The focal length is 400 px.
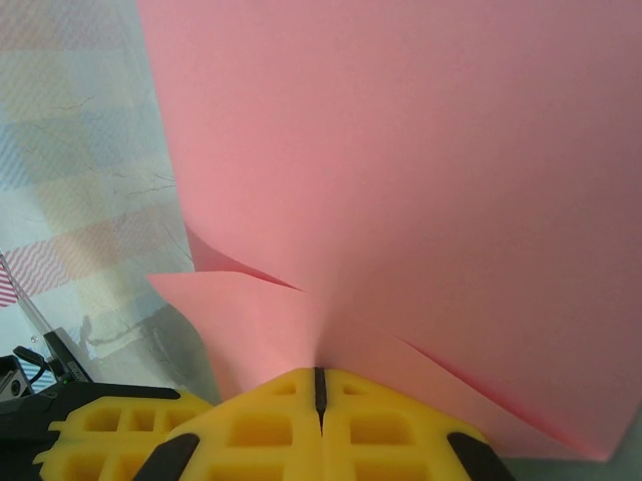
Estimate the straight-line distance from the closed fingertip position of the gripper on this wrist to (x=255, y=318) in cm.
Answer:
2.4

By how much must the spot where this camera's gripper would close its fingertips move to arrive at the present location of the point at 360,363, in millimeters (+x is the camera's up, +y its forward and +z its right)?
(10, -12, 8)

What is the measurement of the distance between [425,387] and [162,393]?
0.360ft

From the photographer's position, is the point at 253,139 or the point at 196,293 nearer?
the point at 253,139

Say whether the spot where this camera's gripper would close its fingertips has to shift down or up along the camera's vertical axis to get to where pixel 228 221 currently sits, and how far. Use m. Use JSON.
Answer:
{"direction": "up", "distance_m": 0.040}

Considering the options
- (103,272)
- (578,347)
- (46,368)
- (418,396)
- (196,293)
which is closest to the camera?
(578,347)

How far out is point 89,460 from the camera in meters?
0.113

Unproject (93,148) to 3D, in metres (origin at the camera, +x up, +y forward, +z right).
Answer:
(0.034, 0.144, -0.082)

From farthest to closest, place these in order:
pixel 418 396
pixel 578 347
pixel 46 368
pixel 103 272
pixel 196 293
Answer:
pixel 46 368 → pixel 103 272 → pixel 196 293 → pixel 418 396 → pixel 578 347

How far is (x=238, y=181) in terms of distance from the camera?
0.086 metres

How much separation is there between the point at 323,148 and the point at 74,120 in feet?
0.412

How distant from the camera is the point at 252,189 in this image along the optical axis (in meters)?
0.084

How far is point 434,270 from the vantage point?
0.060 m

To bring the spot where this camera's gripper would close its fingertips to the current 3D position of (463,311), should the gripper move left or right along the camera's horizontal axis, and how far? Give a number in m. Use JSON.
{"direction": "right", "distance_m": 0.021}

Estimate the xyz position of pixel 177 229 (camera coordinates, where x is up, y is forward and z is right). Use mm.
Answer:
(4, 120, -43)

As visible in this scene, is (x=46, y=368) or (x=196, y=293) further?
(x=46, y=368)

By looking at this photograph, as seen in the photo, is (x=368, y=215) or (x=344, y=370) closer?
(x=368, y=215)

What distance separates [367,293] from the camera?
0.072m

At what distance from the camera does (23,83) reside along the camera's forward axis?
174 mm

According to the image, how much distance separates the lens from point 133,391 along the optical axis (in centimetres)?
14.2

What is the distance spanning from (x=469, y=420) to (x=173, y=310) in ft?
0.380

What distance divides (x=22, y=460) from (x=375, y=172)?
0.418ft

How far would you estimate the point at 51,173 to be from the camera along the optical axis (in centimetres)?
19.8

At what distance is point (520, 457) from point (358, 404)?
27 mm

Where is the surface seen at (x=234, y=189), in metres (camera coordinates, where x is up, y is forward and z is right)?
(0.012, 0.088, -0.018)

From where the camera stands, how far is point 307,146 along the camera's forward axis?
6.9cm

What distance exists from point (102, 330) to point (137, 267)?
0.419 feet
